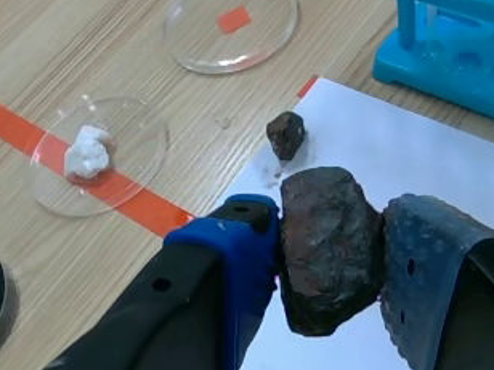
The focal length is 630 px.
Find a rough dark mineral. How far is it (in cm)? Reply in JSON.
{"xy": [334, 247], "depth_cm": 13.3}
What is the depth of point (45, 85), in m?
0.438
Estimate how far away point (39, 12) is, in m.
0.484
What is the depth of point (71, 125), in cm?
40.9
